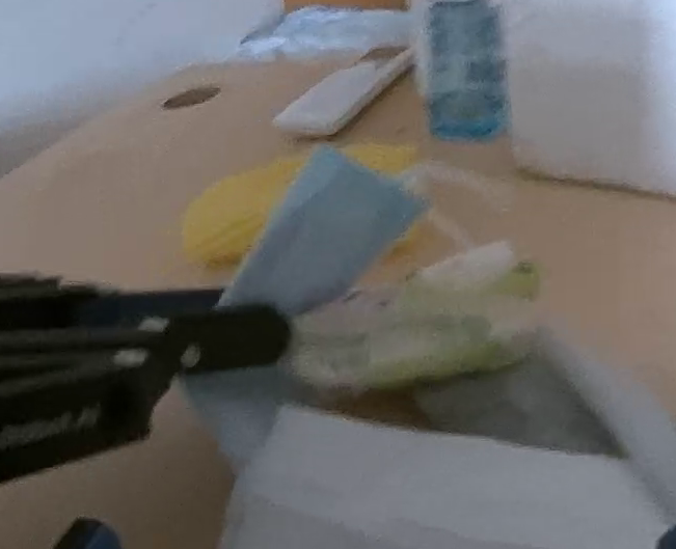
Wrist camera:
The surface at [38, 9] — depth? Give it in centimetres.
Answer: Roughly 113.0 centimetres from the viewpoint.
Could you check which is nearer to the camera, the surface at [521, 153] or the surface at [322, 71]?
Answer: The surface at [521, 153], it seems.
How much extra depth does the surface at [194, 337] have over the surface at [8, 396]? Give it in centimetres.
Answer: 6.4 centimetres more distance.
